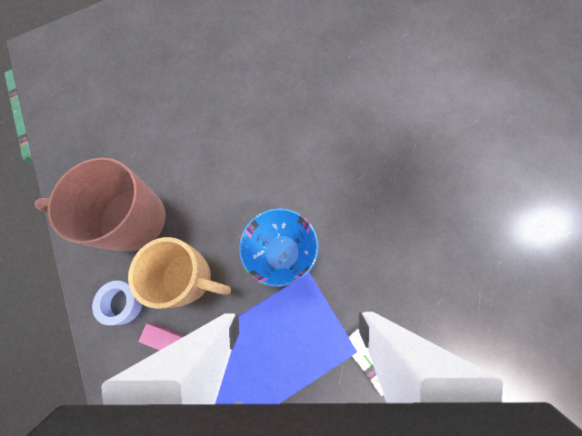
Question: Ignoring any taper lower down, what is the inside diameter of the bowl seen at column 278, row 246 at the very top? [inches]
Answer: 3

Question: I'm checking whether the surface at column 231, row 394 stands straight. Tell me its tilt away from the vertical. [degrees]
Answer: 90

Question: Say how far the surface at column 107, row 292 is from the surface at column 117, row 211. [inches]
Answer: 4

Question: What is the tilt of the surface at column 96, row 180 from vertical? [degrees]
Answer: 4

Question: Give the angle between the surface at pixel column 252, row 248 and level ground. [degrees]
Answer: 57

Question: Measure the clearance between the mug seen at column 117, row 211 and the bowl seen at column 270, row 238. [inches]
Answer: 4

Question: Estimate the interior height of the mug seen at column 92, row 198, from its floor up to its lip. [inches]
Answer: 3

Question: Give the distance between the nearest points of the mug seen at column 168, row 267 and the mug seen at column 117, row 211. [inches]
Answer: 1

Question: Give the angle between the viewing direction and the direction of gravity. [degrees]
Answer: 18

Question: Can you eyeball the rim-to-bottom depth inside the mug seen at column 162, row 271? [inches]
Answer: 2

